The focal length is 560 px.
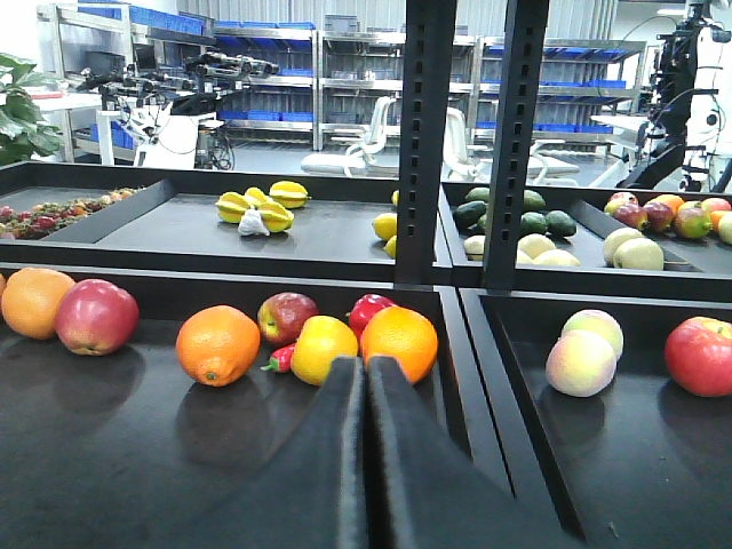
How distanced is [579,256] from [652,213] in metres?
0.30

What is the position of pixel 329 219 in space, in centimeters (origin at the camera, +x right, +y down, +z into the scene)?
(-9.1, -9.4, 140.2)

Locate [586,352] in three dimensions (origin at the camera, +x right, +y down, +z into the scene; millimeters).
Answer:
(247, 108, 644)

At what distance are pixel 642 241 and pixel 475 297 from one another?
1.385 feet

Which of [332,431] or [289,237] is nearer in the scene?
[332,431]

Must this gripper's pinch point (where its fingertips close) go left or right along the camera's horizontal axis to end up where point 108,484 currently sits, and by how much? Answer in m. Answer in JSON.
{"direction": "left", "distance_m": 0.230}

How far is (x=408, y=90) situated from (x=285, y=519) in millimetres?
713

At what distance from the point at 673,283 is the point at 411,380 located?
1.573ft

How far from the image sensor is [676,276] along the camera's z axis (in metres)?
0.87

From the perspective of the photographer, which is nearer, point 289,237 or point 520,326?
point 520,326

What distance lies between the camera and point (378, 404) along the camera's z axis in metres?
0.10

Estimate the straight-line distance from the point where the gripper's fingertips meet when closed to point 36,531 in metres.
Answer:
0.46

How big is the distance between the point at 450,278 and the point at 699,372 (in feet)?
1.19

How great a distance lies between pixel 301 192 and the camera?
1.46m

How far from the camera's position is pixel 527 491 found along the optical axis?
0.43 meters

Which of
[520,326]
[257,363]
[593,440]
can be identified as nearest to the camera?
[593,440]

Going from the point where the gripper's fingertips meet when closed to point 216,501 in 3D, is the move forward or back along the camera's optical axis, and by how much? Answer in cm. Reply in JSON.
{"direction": "forward", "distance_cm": 37.4}

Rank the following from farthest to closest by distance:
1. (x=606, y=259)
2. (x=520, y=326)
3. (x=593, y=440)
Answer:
(x=606, y=259) > (x=520, y=326) > (x=593, y=440)

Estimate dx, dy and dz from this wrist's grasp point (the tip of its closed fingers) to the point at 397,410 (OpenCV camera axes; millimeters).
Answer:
(5, -5, -27)

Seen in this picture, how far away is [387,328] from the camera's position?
0.66 m

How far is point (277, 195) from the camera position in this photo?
1.45m

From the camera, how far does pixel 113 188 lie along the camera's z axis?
1600mm

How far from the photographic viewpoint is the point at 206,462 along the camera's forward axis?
1.774 feet

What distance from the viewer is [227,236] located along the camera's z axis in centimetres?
123.2

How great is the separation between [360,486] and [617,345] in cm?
69.4

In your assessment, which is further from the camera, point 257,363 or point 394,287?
point 394,287

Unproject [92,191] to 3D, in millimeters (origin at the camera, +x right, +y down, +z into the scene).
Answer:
(-762, -182, 1585)
